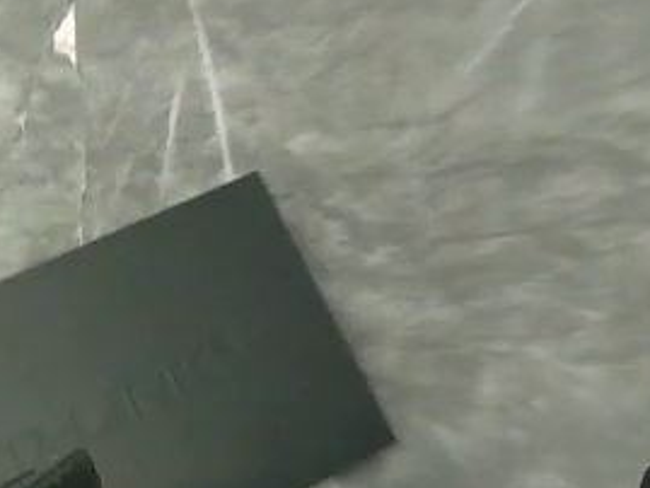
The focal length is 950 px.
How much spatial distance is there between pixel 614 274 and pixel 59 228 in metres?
0.199

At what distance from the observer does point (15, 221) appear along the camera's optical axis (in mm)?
322

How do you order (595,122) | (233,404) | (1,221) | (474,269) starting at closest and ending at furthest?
(233,404) → (1,221) → (474,269) → (595,122)

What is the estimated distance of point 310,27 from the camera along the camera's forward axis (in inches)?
14.09

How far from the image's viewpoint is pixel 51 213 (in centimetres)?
32.5

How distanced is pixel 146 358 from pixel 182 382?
13mm

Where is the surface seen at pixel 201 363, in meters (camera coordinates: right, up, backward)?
(-0.038, -0.037, -0.294)

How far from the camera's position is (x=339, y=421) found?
29.6 centimetres

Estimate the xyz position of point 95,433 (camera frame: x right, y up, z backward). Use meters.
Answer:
(-0.068, -0.057, -0.284)

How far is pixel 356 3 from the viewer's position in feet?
1.192

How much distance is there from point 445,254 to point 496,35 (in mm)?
90

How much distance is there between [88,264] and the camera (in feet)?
0.977

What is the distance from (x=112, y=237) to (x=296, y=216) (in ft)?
0.220

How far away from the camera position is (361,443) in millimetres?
295

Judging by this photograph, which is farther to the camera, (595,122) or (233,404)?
(595,122)

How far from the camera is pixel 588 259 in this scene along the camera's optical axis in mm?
351

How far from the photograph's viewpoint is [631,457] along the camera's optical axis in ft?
1.093

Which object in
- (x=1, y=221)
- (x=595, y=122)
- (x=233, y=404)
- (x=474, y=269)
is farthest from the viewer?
(x=595, y=122)

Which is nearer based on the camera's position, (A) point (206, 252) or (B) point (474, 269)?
(A) point (206, 252)

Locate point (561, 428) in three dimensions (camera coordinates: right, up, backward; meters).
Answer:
(0.086, -0.067, -0.332)

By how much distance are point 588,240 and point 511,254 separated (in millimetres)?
32

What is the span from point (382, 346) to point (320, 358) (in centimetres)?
3.7

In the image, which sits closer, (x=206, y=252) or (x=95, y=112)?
(x=206, y=252)
